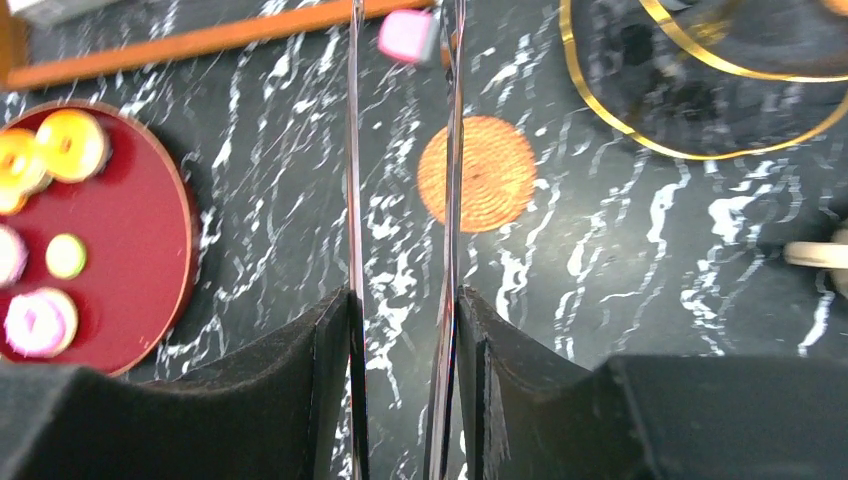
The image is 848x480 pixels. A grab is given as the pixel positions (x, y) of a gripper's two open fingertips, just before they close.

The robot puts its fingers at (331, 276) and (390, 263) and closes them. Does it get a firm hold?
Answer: Yes

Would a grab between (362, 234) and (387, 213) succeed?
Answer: No

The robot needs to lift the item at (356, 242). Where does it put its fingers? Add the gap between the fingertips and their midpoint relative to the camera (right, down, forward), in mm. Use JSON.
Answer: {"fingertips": [[341, 211], [366, 287]], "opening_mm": 74, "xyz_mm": [-65, 5, 399]}

